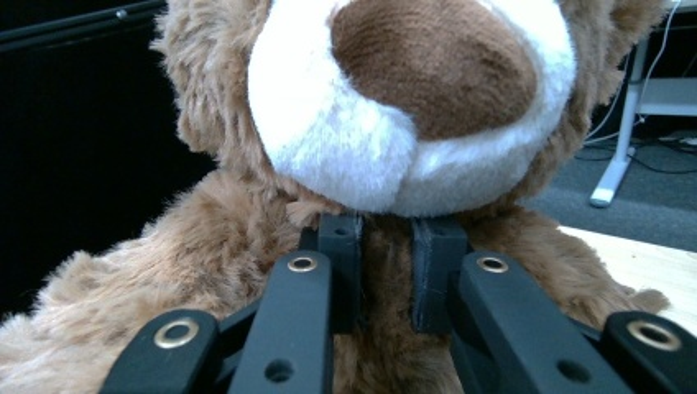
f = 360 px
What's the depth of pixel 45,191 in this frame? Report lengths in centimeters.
About 101.9 centimeters.

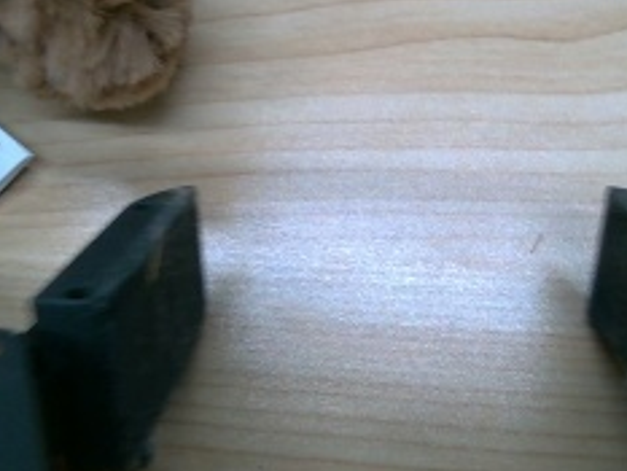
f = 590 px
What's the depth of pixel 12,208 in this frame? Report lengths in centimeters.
About 11.7 centimeters.

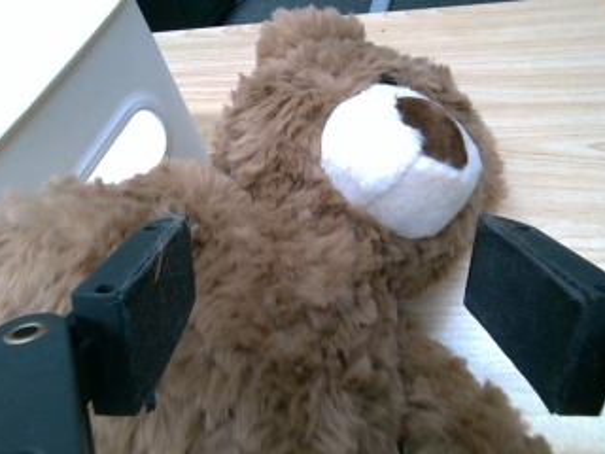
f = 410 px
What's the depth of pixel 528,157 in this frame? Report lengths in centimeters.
About 26.0 centimeters.

